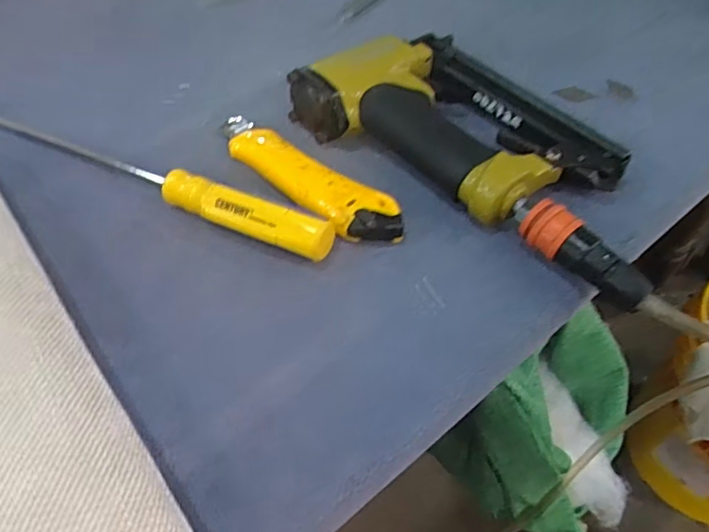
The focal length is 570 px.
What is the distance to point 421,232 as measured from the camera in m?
0.351

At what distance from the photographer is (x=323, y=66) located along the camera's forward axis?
15.68 inches

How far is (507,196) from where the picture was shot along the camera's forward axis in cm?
33.6

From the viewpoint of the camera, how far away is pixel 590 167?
1.202 ft

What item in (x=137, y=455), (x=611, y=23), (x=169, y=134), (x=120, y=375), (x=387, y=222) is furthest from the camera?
(x=611, y=23)

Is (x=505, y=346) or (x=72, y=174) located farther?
(x=72, y=174)

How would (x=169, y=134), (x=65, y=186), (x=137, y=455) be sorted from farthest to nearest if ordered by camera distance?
1. (x=169, y=134)
2. (x=65, y=186)
3. (x=137, y=455)

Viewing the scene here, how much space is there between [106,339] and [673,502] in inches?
41.35

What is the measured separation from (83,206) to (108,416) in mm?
180

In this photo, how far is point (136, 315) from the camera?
1.046ft

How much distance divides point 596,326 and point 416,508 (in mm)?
572

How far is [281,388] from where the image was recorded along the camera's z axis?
0.295 meters

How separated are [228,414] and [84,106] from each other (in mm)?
294

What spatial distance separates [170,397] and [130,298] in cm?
6.8

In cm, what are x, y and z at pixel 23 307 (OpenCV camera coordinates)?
(-14.9, 1.9, 25.9)

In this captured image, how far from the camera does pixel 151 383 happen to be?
0.294 m

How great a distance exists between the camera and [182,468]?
266mm

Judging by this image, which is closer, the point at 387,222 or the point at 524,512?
the point at 387,222

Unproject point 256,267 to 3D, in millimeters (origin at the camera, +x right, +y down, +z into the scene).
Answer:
(-58, 1, 341)

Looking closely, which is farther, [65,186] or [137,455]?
[65,186]

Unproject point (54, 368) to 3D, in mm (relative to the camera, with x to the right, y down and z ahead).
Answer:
(-126, 43, 240)

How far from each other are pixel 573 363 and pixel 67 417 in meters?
0.437

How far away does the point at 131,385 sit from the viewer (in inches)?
11.53
